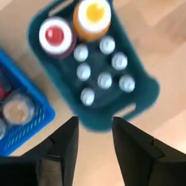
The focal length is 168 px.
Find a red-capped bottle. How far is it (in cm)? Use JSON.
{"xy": [55, 35], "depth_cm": 13.4}
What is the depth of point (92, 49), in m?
0.219
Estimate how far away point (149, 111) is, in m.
0.266
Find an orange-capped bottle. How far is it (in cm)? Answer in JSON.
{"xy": [92, 12], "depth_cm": 13.0}
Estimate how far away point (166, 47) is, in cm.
24.0
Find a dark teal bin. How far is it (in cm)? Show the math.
Pixel: (139, 101)
Endpoints: (53, 81), (128, 40)
Apparent size = √((128 - 53)² + (81 - 40)²) = 85 px
Actual size ≈ 10.2 cm
Distance from the camera = focal length × actual size / apparent size = 168 × 10.2 / 85 = 20.2 cm
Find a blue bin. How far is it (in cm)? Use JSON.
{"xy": [31, 126], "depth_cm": 20.6}
